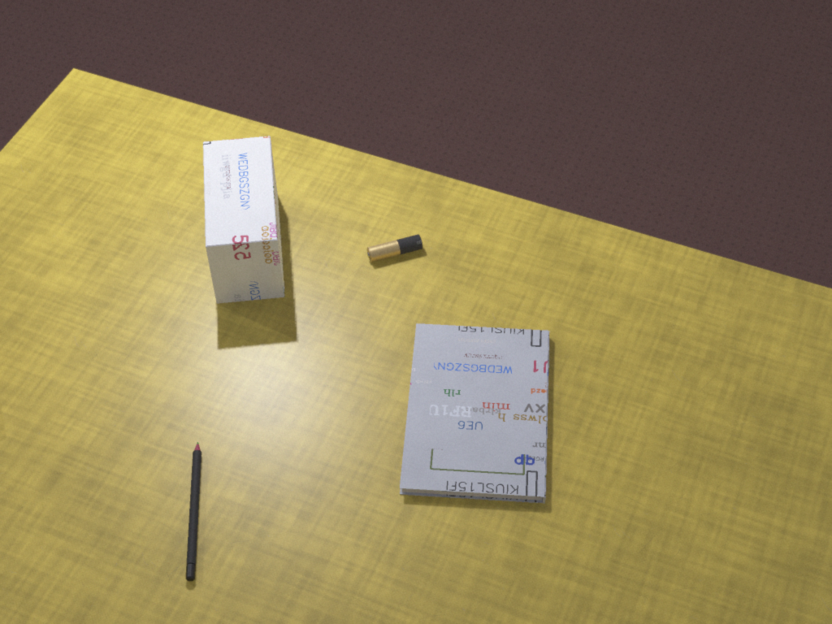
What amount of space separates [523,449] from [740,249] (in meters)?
1.25

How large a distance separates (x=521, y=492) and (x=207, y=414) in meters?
0.27

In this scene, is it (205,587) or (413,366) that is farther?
(413,366)

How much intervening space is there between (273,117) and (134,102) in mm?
1087

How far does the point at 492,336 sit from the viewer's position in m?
1.21

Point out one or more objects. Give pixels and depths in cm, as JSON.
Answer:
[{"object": "book", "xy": [477, 413], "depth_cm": 115.3}, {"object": "box", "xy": [242, 220], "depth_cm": 120.5}]

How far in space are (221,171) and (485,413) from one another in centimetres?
32.6

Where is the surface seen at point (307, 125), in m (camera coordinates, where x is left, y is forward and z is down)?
(0.195, 2.483, -0.334)

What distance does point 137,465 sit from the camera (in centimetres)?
113.7

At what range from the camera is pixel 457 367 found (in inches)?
46.63

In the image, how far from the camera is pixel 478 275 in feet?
4.15

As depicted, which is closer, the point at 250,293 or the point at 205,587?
the point at 205,587

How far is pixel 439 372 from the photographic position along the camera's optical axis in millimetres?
1181

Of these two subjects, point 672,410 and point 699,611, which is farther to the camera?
point 672,410

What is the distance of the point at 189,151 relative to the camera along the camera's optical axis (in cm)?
137.2

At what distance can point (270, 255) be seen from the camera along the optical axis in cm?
120.5

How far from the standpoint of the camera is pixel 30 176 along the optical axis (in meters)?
1.35

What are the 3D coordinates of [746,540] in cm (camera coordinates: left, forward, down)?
(-25.9, 108.4, 17.9)
